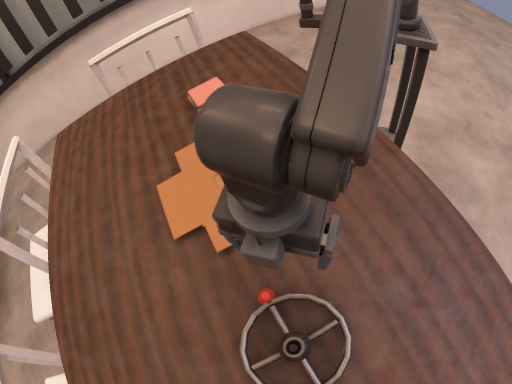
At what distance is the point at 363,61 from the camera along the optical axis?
9.9 centimetres

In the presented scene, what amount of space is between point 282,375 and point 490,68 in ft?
9.696

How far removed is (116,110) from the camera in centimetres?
76.8

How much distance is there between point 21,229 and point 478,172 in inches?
82.31

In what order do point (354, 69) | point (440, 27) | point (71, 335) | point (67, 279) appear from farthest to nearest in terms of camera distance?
point (440, 27) > point (67, 279) > point (71, 335) > point (354, 69)

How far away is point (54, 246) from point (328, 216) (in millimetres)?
655

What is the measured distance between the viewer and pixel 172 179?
53.6 cm

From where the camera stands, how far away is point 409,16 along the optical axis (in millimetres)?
410

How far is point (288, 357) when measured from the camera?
28.3 cm

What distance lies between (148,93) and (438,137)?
1.590m

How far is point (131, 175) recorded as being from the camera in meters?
0.586

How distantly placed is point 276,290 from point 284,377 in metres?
0.140

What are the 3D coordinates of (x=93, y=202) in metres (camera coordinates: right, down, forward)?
(-0.406, 0.026, 0.569)

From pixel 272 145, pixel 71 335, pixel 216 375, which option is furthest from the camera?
pixel 71 335

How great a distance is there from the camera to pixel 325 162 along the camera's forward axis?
0.381 feet

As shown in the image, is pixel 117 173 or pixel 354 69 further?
pixel 117 173

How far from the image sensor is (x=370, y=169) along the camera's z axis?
470 mm

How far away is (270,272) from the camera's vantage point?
40.8 centimetres

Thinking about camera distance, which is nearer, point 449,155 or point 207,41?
point 449,155

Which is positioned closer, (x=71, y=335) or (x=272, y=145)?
(x=272, y=145)

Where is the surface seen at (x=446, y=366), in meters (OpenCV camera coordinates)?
(0.293, 0.268, 0.263)

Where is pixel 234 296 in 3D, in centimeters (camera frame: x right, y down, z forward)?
(-3.5, 16.8, 39.8)

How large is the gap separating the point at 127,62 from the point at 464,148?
290.1 centimetres
